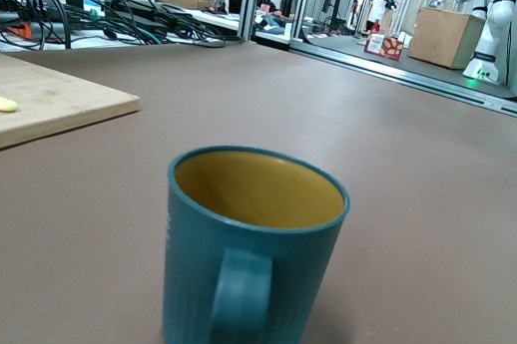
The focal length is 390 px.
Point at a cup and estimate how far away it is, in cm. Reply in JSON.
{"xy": [257, 215], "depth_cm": 21.7}
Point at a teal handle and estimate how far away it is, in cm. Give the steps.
Pixel: (242, 298)
Edges: (209, 332), (258, 343)
Size in pixels = sqrt((258 - 209)^2 + (343 - 332)^2) = 50 px
True size: about 1.7 cm
Distance = focal length * true size / size in pixels = 390 * 1.7 / 50 = 13.3 cm
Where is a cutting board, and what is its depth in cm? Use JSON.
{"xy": [57, 103], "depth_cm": 42.7}
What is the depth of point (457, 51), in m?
2.62
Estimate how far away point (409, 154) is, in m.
0.61
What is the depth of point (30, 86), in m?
0.46
